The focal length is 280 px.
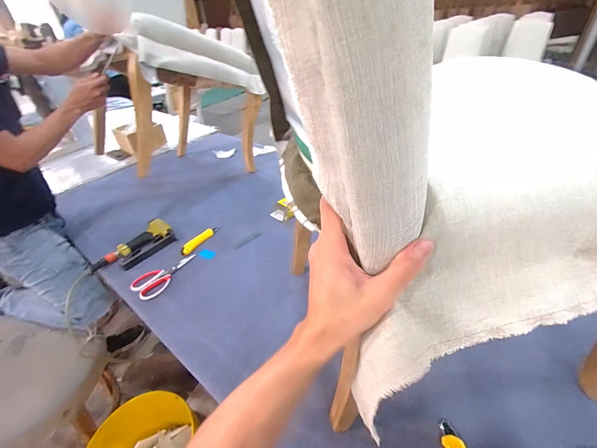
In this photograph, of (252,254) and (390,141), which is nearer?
(390,141)

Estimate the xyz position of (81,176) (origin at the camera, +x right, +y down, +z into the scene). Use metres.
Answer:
(-1.276, -0.281, 1.672)

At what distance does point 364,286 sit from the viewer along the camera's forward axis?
0.822ft

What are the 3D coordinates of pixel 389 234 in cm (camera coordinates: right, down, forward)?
(7.4, 0.9, 23.0)

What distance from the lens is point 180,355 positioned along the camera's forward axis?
632mm

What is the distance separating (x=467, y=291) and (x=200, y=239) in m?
0.85

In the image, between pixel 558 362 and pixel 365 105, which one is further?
pixel 558 362

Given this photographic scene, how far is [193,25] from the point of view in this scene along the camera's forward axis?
128.7 centimetres

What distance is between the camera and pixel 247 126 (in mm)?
1276

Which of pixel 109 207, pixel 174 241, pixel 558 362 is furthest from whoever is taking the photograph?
pixel 109 207

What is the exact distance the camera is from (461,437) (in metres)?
0.50

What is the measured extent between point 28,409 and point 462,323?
1.18 metres

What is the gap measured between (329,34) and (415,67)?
5.5 centimetres

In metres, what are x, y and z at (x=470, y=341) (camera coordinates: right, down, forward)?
(0.160, 0.109, 0.264)

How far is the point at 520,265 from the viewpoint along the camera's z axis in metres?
0.26

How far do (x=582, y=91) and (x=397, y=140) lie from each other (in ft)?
1.44

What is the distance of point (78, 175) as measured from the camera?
163.5 centimetres

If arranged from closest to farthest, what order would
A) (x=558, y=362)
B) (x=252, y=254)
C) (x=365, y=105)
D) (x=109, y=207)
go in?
(x=365, y=105) < (x=558, y=362) < (x=252, y=254) < (x=109, y=207)

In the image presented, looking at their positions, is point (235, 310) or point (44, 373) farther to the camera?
point (44, 373)

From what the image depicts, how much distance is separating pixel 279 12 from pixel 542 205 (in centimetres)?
25.0

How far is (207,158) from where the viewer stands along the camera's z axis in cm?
156.2

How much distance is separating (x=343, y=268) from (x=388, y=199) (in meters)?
0.07

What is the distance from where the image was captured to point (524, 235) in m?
0.24
